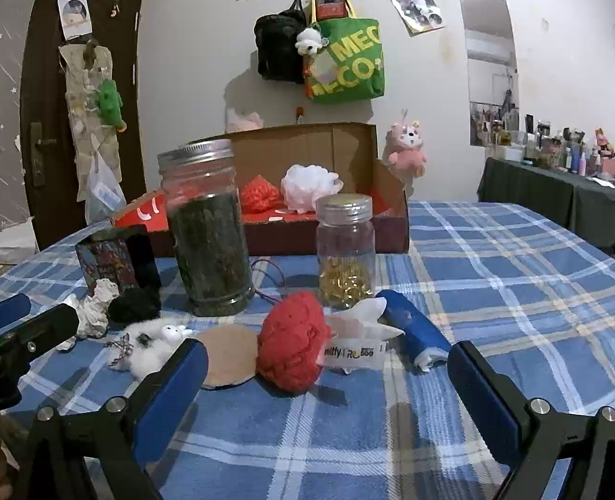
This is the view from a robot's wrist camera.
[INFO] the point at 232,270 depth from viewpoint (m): 0.212
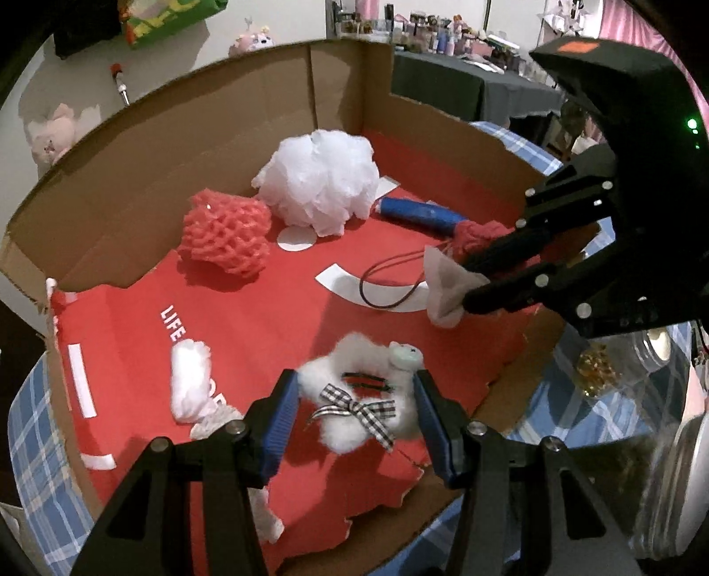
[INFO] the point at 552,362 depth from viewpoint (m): 0.162
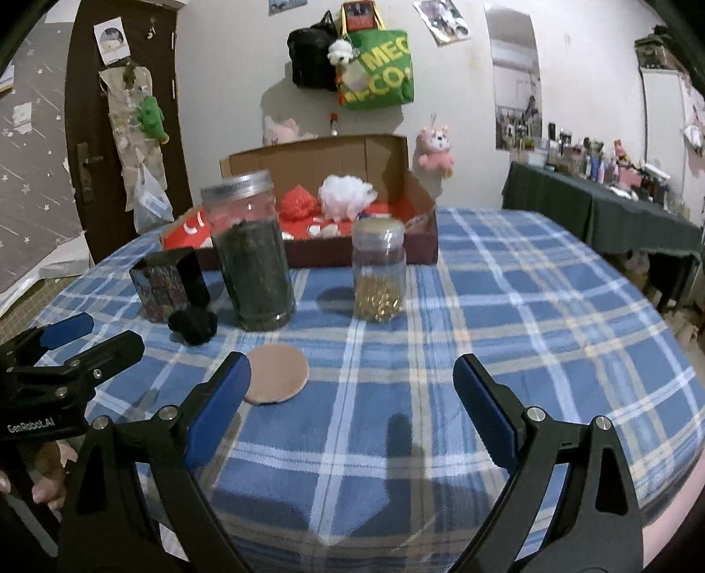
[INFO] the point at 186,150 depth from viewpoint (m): 1.307
